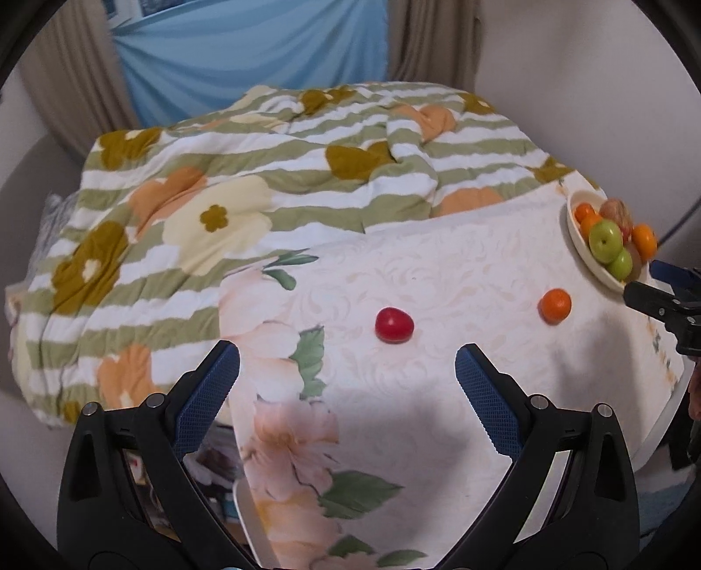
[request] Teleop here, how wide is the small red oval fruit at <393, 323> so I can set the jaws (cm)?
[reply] 3.5 centimetres.
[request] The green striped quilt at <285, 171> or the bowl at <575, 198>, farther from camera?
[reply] The green striped quilt.
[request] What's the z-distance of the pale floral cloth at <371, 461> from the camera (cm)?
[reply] 18.3 centimetres.
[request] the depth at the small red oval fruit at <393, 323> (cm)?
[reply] 22.8 centimetres.
